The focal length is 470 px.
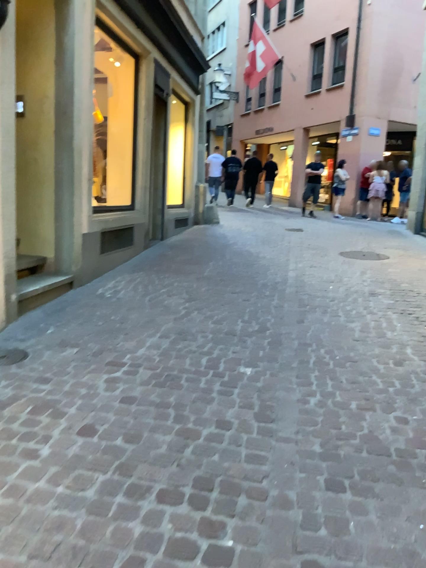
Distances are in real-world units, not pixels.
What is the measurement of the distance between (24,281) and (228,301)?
5.86 ft

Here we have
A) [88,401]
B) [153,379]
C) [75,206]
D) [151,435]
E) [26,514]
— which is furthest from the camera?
[75,206]

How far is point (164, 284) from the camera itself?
484 cm

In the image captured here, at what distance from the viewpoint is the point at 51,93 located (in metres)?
4.29

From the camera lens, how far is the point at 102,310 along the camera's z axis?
3928 mm

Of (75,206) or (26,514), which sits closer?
(26,514)

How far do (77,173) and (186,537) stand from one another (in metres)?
3.57

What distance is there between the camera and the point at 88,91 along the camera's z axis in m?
4.38

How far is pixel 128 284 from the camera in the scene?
15.6ft

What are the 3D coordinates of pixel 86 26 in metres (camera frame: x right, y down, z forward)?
(-1.12, -2.24, 4.21)

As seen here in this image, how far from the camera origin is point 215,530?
1634 mm

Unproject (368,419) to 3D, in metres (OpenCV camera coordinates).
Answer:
(0.79, 0.72, 2.39)

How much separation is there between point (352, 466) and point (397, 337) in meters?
1.82

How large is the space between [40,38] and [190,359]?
3218mm

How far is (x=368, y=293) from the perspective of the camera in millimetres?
4934

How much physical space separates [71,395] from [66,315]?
53.1 inches

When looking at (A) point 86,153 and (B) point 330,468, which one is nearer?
(B) point 330,468

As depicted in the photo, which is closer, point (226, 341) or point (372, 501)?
point (372, 501)

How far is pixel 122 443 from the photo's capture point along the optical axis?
82.7 inches

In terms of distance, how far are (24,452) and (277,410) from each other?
4.03 feet

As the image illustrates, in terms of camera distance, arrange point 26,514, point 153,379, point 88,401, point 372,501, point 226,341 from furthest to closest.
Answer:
point 226,341
point 153,379
point 88,401
point 372,501
point 26,514

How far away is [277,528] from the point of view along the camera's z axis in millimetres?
1660

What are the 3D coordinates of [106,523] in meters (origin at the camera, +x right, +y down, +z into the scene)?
(-0.37, 0.85, 1.63)
